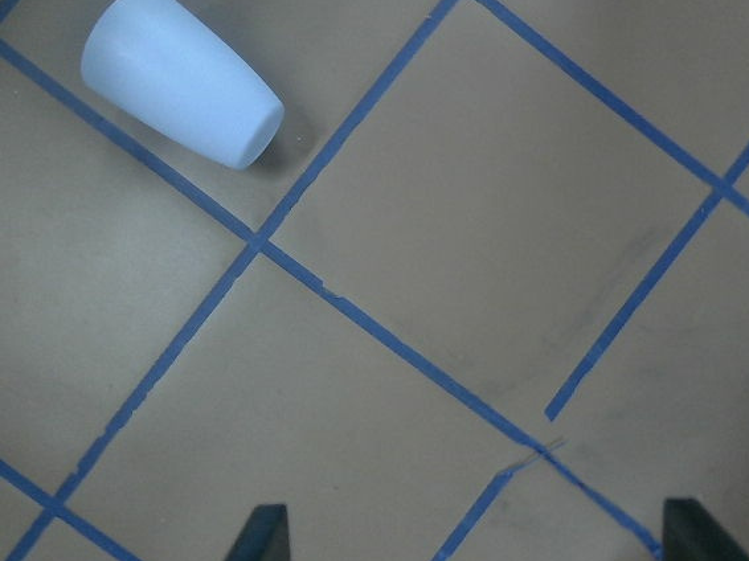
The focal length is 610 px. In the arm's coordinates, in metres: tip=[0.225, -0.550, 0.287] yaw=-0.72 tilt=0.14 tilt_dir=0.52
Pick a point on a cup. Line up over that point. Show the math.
Cup: at (154, 61)
Going straight down, the gripper lands at: (427, 386)
Gap right in the picture ≈ -0.166 m
Gap up in the picture ≈ 0.209 m
Picture right, in the arm's axes = (cos(yaw), sin(yaw)) = (cos(-0.72), sin(-0.72)) = (0.752, -0.659)
Picture up, in the arm's axes = (-sin(yaw), cos(yaw)) = (0.659, 0.752)
Move = gap right × picture right + gap up × picture up = -0.166 × (0.752, -0.659) + 0.209 × (0.659, 0.752) = (0.013, 0.267) m
Target = tip + move = (0.225, -0.550) + (0.013, 0.267) = (0.238, -0.283) m
Distance to move = √(0.013² + 0.267²) = 0.267 m
Lined up before the move (within 0.02 m)? 0.267 ≥ 0.02, so no
